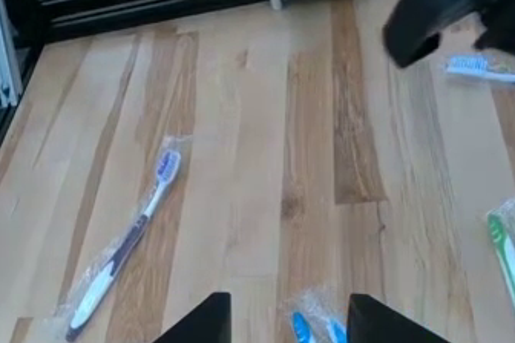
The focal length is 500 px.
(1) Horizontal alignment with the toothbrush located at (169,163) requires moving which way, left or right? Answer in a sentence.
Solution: I'd say left.
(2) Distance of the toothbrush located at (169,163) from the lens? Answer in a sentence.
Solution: I'd estimate 45 centimeters.
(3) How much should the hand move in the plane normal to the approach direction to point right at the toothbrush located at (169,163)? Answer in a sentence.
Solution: It's 8 centimeters to the left and 5 centimeters down.
